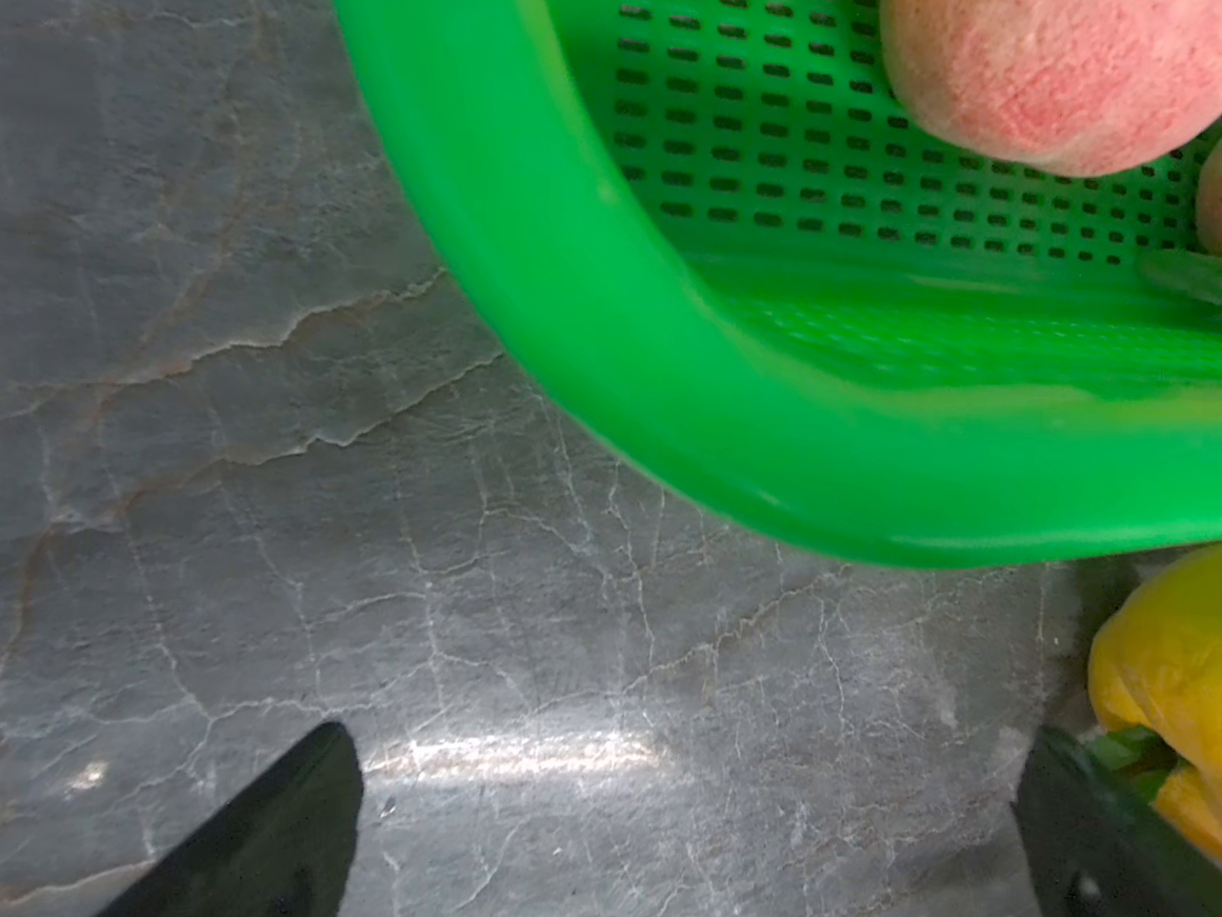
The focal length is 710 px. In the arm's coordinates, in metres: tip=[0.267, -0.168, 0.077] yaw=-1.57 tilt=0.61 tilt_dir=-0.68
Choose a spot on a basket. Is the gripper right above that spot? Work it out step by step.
Basket: at (639, 352)
Going straight down, the gripper lands at: (558, 607)
Offset right in the picture ≈ -0.017 m, ignoring height (the point only appears right of the landing spot because of the viewpoint)
Offset up in the picture ≈ 0.052 m
Picture right, in the arm's axes = (cos(yaw), sin(yaw)) = (cos(-1.57), sin(-1.57)) = (0.001, -1.000)
Picture up, in the arm's axes = (-sin(yaw), cos(yaw)) = (1.000, 0.001)
Move = offset right × picture right + offset up × picture up = -0.017 × (0.001, -1.000) + 0.052 × (1.000, 0.001) = (0.052, 0.017) m
Goal = tip + move = (0.267, -0.168) + (0.052, 0.017) = (0.319, -0.151) m
Length of the move = √(0.052² + 0.017²) = 0.055 m
Lined up (within 0.02 m)? 0.055 ≥ 0.02, so no
